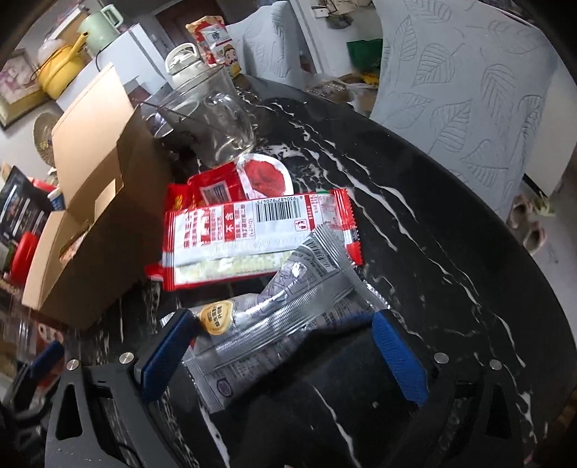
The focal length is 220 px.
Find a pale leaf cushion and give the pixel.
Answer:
(469,94)

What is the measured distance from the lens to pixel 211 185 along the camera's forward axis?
5.97 inches

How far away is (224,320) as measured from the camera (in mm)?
111

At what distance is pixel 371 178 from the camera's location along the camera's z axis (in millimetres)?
172

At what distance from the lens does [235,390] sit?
0.110 meters

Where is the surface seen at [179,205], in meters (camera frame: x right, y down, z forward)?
(-0.089, -0.034, 0.171)

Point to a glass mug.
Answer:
(213,122)

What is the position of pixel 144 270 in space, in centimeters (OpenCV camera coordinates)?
(-15.0, 2.7, 20.3)

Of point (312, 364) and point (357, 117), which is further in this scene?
point (357, 117)

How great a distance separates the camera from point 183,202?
0.556ft

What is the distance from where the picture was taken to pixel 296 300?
0.113m

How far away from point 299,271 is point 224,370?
2.81 inches

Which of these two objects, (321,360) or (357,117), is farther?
(357,117)

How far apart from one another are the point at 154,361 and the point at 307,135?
0.812ft

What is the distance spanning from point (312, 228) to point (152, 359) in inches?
4.58

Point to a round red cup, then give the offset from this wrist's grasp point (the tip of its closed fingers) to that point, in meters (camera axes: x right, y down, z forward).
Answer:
(265, 176), offset (-0.018, -0.097, 0.060)

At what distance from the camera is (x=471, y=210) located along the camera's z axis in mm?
126

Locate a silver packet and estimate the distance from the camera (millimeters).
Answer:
(281,324), 110 millimeters

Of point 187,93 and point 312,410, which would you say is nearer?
point 312,410

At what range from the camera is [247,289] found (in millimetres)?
159

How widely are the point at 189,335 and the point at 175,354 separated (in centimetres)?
1.7
